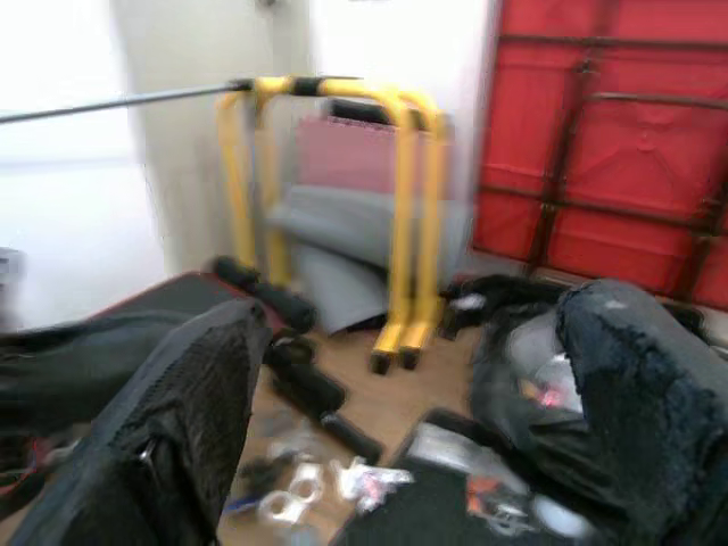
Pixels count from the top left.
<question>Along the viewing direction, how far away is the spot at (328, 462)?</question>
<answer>104.0 centimeters.</answer>
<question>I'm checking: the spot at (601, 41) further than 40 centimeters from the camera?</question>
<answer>yes</answer>
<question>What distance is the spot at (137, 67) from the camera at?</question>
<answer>107.4 centimeters, roughly.</answer>
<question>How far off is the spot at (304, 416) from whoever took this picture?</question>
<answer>Close to 114.5 centimeters.</answer>
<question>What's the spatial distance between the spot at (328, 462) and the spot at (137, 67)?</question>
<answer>101.2 centimeters</answer>
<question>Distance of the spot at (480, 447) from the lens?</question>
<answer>The depth is 104.8 centimeters.</answer>
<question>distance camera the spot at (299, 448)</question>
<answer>I'd estimate 106.2 centimeters.</answer>
